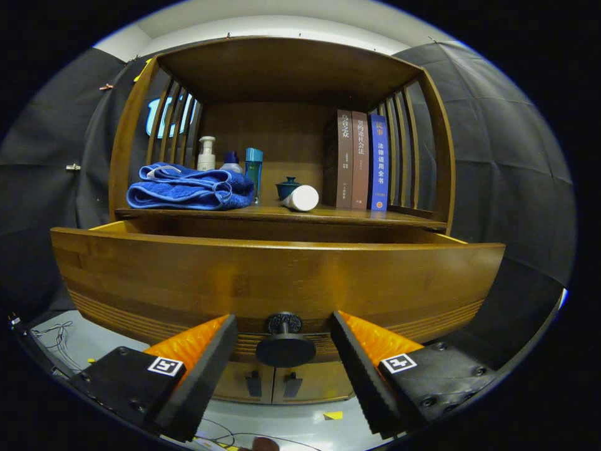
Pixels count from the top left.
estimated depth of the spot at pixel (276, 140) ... 56 centimetres
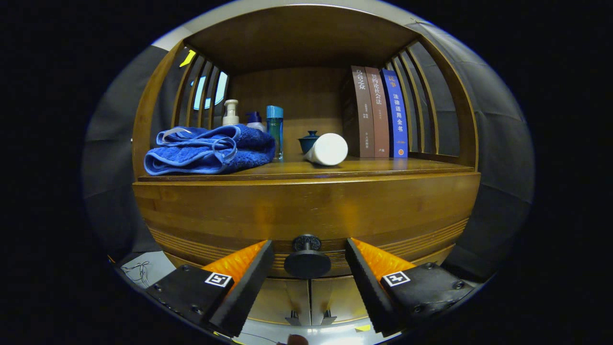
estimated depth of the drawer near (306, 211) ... 13 centimetres
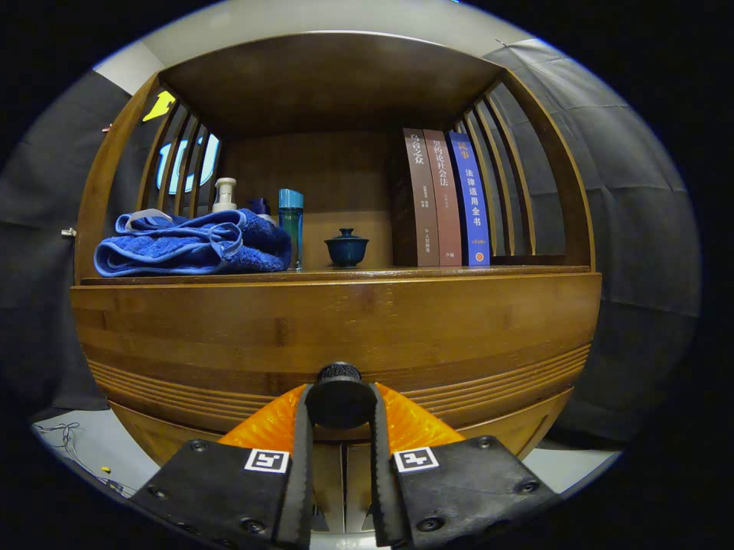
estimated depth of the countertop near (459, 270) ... 16 centimetres
